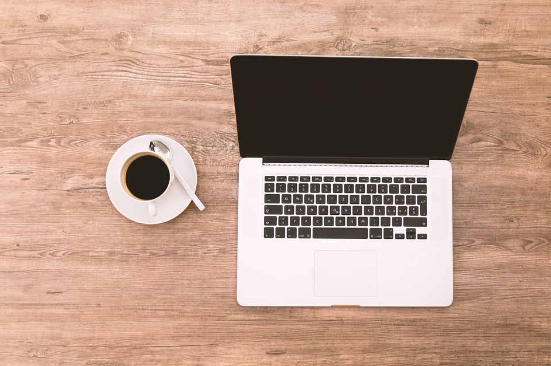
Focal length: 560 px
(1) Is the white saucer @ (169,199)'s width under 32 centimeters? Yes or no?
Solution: Yes.
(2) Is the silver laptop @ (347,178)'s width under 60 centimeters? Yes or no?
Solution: Yes.
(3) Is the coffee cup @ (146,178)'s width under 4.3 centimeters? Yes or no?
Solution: No.
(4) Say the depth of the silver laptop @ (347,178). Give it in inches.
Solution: 36.2 inches.
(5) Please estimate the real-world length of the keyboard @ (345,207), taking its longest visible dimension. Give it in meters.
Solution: 0.265 meters.
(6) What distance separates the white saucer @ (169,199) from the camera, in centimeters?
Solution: 91.7 centimeters.
